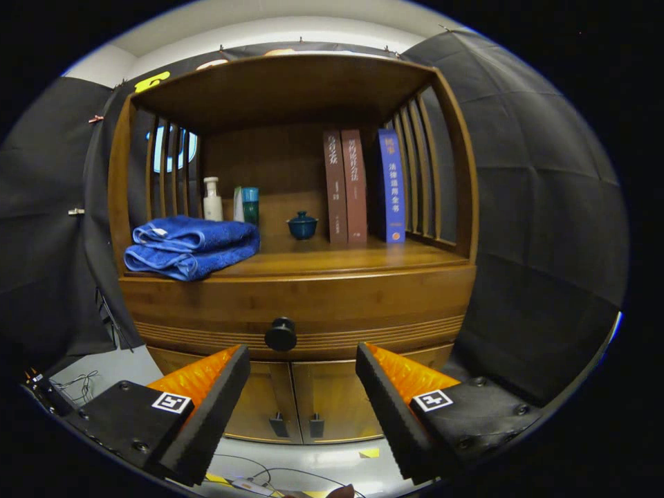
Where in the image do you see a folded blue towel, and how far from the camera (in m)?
(193, 248), 0.248 m

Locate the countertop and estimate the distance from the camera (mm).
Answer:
(341, 261), 304 mm

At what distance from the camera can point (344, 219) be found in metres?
0.442

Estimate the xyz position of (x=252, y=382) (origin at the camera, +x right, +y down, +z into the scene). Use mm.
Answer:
(-121, 246, 286)

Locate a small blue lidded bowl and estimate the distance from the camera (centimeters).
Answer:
(303,225), 47.6 centimeters

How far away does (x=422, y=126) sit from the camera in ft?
1.126

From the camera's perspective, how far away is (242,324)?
263 millimetres

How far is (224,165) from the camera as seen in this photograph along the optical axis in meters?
0.537

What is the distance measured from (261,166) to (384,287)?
0.488m

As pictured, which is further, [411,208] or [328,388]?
[411,208]

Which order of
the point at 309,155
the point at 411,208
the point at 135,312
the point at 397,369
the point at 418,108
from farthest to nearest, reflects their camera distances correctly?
the point at 309,155
the point at 411,208
the point at 418,108
the point at 135,312
the point at 397,369

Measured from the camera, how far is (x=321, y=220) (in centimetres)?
59.3

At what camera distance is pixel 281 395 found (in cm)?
29.7

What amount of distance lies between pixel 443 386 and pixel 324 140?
1.536 ft

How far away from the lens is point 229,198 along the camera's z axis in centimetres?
55.7

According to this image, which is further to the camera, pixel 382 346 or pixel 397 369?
pixel 382 346

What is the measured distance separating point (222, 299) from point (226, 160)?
48.1 centimetres

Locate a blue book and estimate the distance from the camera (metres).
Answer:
(390, 186), 0.415 metres

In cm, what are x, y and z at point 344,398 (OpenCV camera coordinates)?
(3.2, 29.4, 31.2)

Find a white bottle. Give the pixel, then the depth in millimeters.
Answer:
[213,200], 446 millimeters

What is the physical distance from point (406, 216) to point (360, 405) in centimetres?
46.2

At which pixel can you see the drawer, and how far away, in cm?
[341,311], 27.0 cm

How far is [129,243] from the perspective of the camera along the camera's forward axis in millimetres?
257
